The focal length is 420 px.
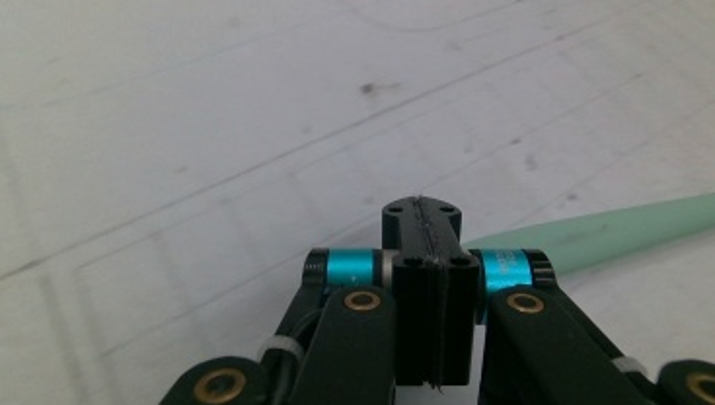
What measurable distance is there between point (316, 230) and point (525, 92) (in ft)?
0.30

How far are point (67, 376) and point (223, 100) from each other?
8.6 centimetres

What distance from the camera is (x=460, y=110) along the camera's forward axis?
143 millimetres

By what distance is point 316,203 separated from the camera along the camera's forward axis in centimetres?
12.0

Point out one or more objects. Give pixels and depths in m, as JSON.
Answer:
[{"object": "brush handle", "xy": [636, 230], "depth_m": 0.123}]

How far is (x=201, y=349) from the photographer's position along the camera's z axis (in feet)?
0.32

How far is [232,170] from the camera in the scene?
123mm

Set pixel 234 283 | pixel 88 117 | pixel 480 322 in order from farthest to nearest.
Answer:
1. pixel 88 117
2. pixel 234 283
3. pixel 480 322

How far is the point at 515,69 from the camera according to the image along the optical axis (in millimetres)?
156

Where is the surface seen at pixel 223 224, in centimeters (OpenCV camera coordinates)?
(-3.6, 0.6, 11.4)

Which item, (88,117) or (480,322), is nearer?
(480,322)

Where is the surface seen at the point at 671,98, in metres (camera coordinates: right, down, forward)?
(0.119, -0.039, 0.155)

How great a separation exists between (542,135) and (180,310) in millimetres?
122

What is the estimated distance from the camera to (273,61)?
0.484ft

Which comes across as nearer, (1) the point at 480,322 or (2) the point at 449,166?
(1) the point at 480,322

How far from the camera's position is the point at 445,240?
3.14 inches

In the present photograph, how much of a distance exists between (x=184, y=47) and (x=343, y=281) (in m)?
0.11

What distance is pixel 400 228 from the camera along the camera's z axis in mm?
84
